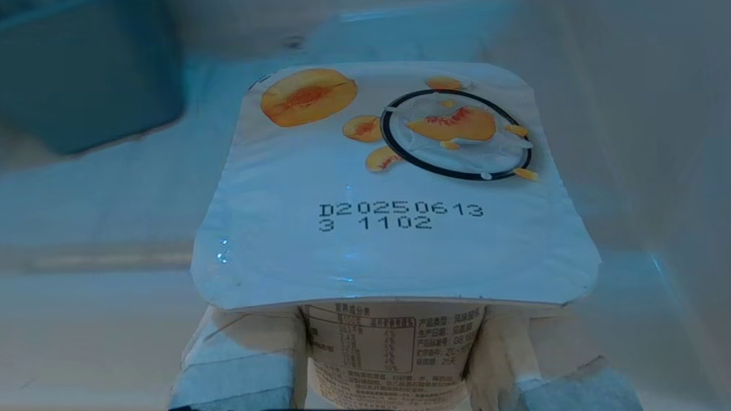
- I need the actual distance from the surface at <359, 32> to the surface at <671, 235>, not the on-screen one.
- 7.2 inches
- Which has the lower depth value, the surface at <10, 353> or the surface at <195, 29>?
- the surface at <10, 353>
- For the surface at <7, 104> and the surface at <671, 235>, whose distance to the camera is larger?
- the surface at <7, 104>
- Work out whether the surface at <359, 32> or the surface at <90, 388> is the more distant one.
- the surface at <359, 32>
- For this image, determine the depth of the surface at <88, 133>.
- 8.9 inches
